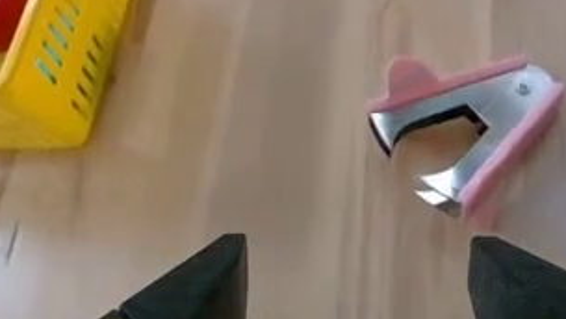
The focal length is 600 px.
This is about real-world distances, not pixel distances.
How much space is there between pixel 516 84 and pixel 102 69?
155 mm

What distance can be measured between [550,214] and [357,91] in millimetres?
75

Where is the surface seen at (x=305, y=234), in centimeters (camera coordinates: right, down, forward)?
(0.7, 2.4, 18.8)

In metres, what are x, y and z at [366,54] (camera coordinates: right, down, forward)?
(0.030, -0.037, 0.212)

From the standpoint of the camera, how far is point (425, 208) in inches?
7.06

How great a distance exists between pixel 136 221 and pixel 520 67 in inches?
5.34

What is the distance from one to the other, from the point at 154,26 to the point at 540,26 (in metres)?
0.150

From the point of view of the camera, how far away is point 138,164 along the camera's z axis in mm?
222

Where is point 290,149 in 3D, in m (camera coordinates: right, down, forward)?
(0.003, -0.003, 0.204)

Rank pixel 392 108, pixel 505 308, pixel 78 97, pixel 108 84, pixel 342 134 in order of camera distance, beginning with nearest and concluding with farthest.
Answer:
pixel 505 308
pixel 392 108
pixel 342 134
pixel 78 97
pixel 108 84

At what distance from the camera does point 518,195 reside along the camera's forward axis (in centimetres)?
17.2

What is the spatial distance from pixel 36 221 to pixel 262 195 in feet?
0.291

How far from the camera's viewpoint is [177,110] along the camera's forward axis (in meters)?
0.228

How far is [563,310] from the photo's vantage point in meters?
0.074

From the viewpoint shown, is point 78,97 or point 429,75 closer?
point 429,75

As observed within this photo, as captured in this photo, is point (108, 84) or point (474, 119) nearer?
point (474, 119)

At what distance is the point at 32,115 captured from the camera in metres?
0.200

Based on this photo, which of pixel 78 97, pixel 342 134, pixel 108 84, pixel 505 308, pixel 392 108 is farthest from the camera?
pixel 108 84

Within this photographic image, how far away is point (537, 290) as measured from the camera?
0.081 m

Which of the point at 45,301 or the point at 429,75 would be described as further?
the point at 45,301

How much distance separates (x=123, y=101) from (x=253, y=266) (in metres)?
0.092

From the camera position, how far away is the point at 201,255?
0.097 meters

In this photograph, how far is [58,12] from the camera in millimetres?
205
